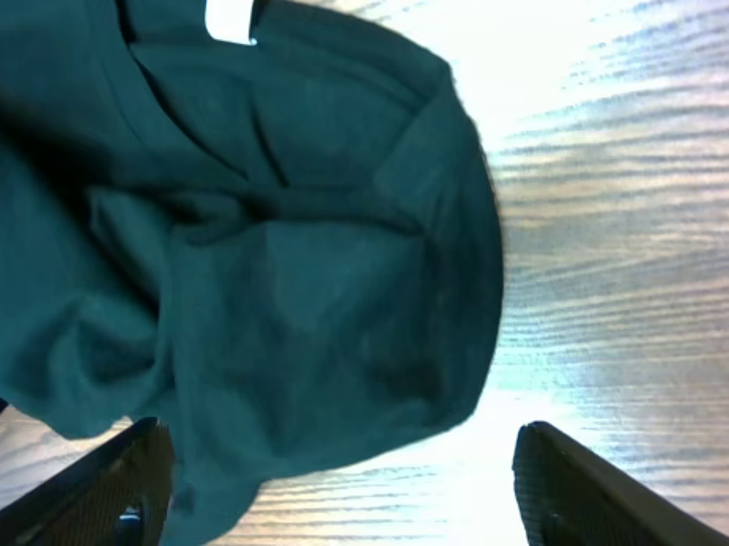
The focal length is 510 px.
sideways and vertical correction to aim the gripper at the white tag?
5.0 cm to the left and 7.5 cm up, then it's aligned.
how much further forward from the jaw tips to the black garment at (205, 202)
16.9 cm along the approach axis.
Would the hand remain short of the white tag following a 7.6 cm forward move along its axis? Answer yes or no.
yes
Which way is the black garment from the gripper, left or right?
Should be left.
